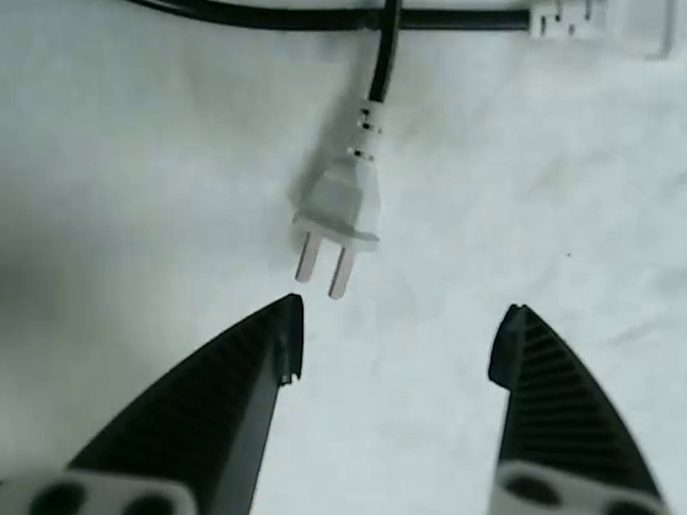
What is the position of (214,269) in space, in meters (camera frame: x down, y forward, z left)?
(0.004, 0.165, 0.038)

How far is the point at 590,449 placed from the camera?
8.8 centimetres

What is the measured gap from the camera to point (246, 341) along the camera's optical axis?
0.375 feet

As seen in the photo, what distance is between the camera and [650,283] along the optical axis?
0.184 metres

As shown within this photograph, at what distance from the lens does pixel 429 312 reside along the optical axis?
0.178m

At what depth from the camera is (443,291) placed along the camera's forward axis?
0.176 meters

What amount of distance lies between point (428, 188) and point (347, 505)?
0.113 meters

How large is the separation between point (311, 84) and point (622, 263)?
11.2 centimetres

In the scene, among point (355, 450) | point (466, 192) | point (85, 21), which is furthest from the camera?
point (355, 450)

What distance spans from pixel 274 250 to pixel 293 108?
0.041m

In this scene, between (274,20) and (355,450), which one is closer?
(274,20)

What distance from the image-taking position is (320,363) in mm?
179

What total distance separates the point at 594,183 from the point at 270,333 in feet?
0.365

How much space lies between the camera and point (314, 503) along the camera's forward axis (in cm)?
19.5

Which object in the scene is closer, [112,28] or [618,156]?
[112,28]

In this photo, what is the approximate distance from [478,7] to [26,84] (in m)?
0.121

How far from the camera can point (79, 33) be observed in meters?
0.140

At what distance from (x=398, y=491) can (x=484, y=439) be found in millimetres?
35

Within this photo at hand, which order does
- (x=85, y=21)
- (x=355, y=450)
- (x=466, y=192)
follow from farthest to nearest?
(x=355, y=450) > (x=466, y=192) > (x=85, y=21)

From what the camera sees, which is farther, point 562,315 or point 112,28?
point 562,315

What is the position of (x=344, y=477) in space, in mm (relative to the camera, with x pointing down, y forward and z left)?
(75, 193, 0)

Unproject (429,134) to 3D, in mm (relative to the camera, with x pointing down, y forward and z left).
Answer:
(-35, 160, -25)

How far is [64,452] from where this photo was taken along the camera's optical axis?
0.583 ft
